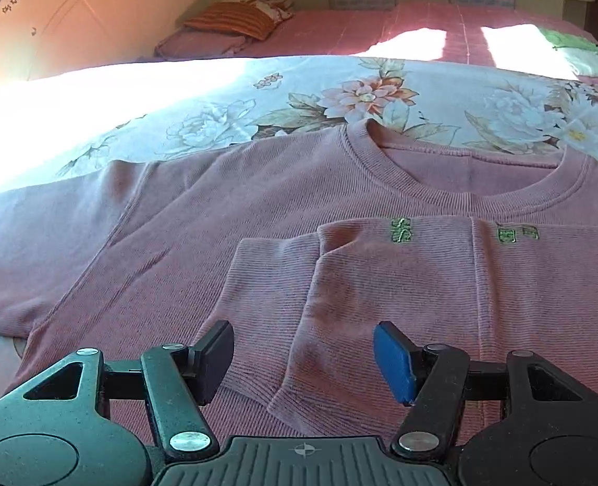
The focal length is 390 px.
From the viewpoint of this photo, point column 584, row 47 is 98.4 cm away.
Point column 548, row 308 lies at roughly 17.6 cm from the camera.
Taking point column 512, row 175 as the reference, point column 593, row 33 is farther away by 165.0 cm.
